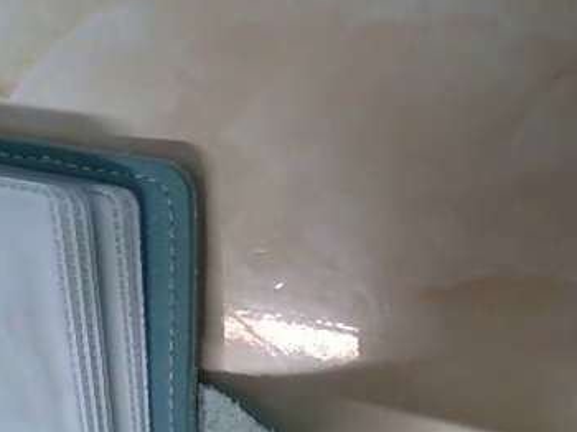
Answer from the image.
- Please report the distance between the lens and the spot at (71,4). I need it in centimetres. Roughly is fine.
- Around 11 centimetres
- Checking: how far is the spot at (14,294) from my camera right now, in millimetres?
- Around 113 millimetres
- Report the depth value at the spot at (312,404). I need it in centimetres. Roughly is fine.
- Around 11 centimetres
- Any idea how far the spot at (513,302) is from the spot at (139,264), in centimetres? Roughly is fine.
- Around 6 centimetres
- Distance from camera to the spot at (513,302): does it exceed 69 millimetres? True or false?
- True
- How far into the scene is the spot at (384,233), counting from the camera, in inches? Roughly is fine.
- Around 4 inches
